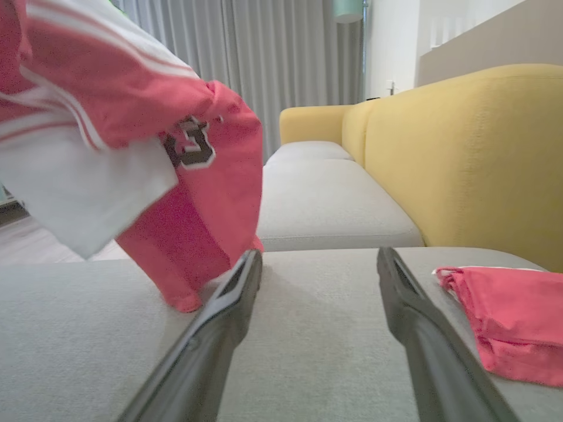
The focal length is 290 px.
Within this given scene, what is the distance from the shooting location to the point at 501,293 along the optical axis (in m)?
0.256

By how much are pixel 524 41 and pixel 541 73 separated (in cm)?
42.1

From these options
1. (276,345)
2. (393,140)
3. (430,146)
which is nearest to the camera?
(276,345)

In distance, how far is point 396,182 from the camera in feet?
3.096

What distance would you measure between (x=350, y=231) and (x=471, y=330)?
0.405 m

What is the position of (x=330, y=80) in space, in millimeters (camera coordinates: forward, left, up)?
(3437, -577, 1515)

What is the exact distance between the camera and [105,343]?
29.7 cm

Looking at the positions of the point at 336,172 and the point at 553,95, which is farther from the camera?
the point at 336,172

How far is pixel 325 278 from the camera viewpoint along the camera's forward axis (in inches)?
15.06

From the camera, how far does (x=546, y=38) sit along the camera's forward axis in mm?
675

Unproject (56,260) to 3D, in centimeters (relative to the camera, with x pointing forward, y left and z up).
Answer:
(146.0, 106.7, -23.8)

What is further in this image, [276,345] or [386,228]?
[386,228]

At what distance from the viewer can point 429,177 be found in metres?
0.674

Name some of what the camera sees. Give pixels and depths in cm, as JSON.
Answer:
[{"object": "yellow backrest", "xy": [497, 146], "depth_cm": 50.3}]

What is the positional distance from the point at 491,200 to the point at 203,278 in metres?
0.549

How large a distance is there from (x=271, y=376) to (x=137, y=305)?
0.665 feet

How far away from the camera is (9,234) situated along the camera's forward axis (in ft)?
6.208

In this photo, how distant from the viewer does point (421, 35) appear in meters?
1.570
